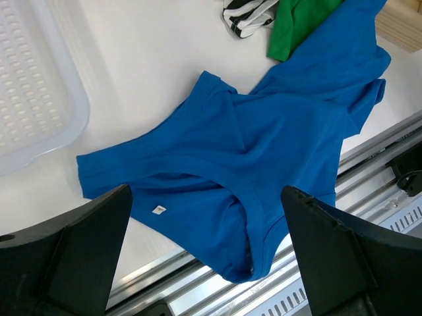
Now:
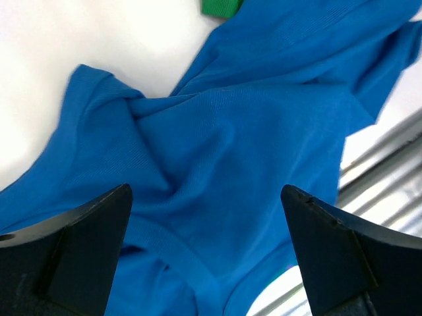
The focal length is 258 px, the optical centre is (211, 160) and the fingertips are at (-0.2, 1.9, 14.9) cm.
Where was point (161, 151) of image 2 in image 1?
[243, 125]
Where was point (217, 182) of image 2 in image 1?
[271, 150]
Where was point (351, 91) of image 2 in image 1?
[347, 111]
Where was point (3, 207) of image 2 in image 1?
[141, 145]
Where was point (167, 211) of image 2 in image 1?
[239, 165]
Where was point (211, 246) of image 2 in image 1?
[264, 190]
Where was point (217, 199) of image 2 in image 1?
[270, 161]
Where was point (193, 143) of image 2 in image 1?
[261, 123]
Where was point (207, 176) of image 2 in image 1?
[266, 145]
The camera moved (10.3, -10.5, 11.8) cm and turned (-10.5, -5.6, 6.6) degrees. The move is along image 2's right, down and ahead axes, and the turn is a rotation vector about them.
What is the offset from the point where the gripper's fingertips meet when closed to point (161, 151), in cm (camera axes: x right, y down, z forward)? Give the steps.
Match in image 1: (243, 125)
Lens distortion: small
Without the rotation = (243, 125) rotated by (10.5, 5.6, -6.6) degrees = (264, 69)
Shift in x = 264 - 161 = 103 px
Pixels from centre = 264 - 211 = 53 px
Depth = (focal length * move right - pixels from centre * move ahead) / shift = (258 * 10.3 - 53 * 11.8) / 103 = (2657.4 - 625.4) / 103 = 2032 / 103 = 19.7 cm
Right of the camera = (x - centre x) * depth / focal length = (161 - 211) * 19.7 / 258 = -3.8 cm
Down from the camera = (y - centre y) * depth / focal length = (151 - 160) * 19.7 / 258 = -0.7 cm
From the fingertips = (right, down, depth) - fingertips = (-3.8, -0.7, 19.7) - (-0.2, 1.9, 14.9) = (-3.6, -2.6, 4.8) cm
Between the fingers? no
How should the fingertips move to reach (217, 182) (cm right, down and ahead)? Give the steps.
Match in image 1: (271, 150)
Lens distortion: small
Without the rotation = (271, 150) rotated by (10.5, 5.6, -6.6) degrees = (296, 92)
Shift in y = 92 - 182 = -90 px
Pixels from centre = 92 - 160 = -68 px
Depth = (focal length * move down - pixels from centre * move ahead) / shift = (258 * (-10.5) - (-68) * 11.8) / (-90) = (-2709 - (-802.4)) / (-90) = -1906.6 / (-90) = 21.2 cm
Right of the camera = (x - centre x) * depth / focal length = (217 - 211) * 21.2 / 258 = 0.5 cm
Down from the camera = (y - centre y) * depth / focal length = (182 - 160) * 21.2 / 258 = 1.8 cm
From the fingertips = (right, down, depth) - fingertips = (0.5, 1.8, 21.2) - (-0.2, 1.9, 14.9) = (0.7, -0.1, 6.3) cm
Between the fingers? no
